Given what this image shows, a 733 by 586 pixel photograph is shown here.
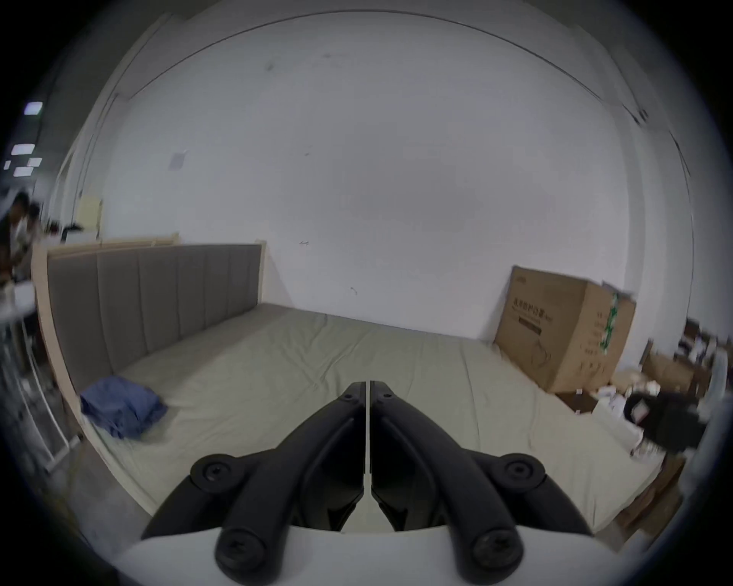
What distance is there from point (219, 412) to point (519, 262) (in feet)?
5.127

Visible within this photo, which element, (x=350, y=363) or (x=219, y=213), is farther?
(x=219, y=213)

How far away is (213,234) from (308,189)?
0.739 meters

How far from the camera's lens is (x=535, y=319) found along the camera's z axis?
856 millimetres

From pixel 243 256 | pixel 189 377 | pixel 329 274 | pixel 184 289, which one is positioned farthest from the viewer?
pixel 329 274

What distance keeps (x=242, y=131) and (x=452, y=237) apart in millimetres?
1566

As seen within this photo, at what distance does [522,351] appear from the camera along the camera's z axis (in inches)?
35.44

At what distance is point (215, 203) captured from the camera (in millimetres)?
1170

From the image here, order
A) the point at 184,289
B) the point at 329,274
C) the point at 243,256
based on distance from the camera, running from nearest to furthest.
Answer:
the point at 184,289
the point at 243,256
the point at 329,274

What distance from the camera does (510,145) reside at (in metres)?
0.980

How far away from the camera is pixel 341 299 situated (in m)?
1.251

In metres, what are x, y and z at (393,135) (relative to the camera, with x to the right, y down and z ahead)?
(0.153, -0.930, 1.046)

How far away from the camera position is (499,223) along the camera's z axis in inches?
43.07

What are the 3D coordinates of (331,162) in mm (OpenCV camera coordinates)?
(-205, -764, 1100)

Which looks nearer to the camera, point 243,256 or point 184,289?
point 184,289

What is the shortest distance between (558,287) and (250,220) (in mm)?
1703

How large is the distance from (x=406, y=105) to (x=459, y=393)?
1.543m

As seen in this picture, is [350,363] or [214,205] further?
[214,205]

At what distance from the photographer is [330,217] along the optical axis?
1.167 metres

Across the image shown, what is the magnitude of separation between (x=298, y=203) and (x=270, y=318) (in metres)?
0.675

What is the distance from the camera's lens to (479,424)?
1.583 feet

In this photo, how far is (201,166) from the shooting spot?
3.629 ft

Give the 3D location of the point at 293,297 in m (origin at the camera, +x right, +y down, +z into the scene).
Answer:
(-0.445, 0.018, 1.268)
